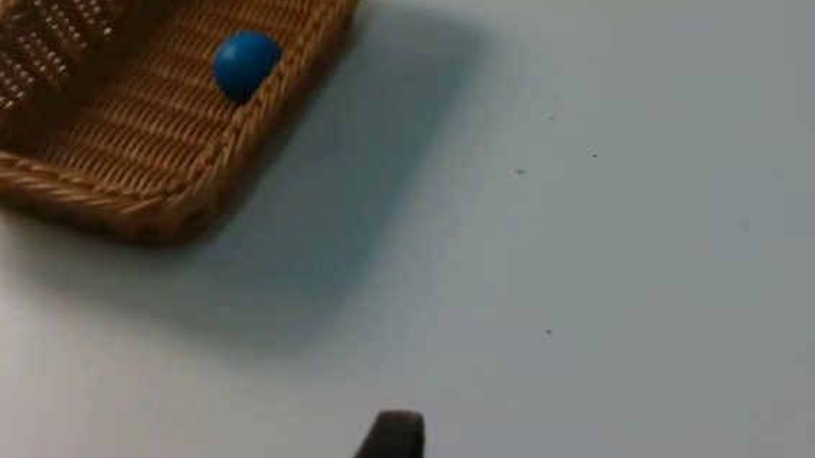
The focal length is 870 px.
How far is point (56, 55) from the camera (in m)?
0.566
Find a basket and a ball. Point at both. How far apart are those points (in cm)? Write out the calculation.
Basket: pixel (320, 29), depth: about 54.3 cm
Ball: pixel (246, 64), depth: about 55.3 cm
Offset in the image plane: about 5.1 cm
Depth offset = 55.3 - 54.3 = 1.0 cm
Straight-line distance = sqrt(offset in the image plane^2 + depth offset^2) = sqrt(5.1^2 + 1.0^2) = 5.2 cm
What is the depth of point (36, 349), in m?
0.439
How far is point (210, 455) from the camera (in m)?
0.405
